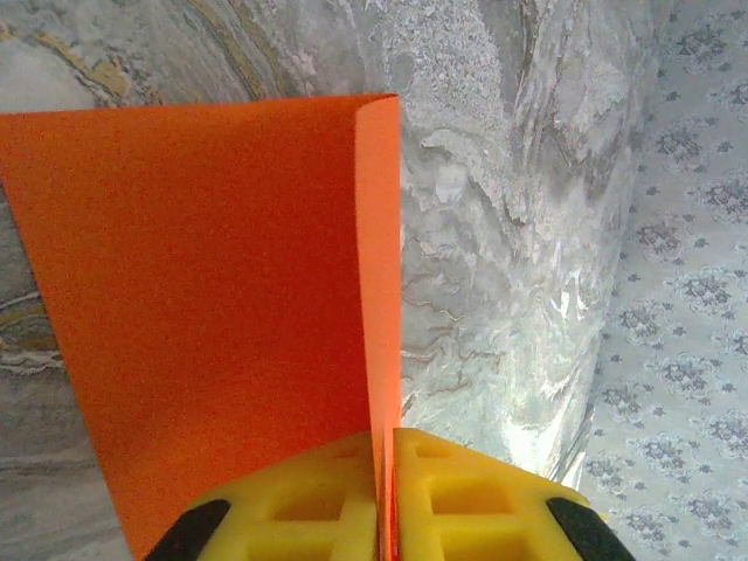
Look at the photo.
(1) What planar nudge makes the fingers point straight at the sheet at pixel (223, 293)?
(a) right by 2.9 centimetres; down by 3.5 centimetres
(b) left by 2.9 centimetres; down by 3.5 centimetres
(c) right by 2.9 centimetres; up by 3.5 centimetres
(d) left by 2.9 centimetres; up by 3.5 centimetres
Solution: d
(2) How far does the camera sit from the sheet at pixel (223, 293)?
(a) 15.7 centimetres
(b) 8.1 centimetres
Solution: b
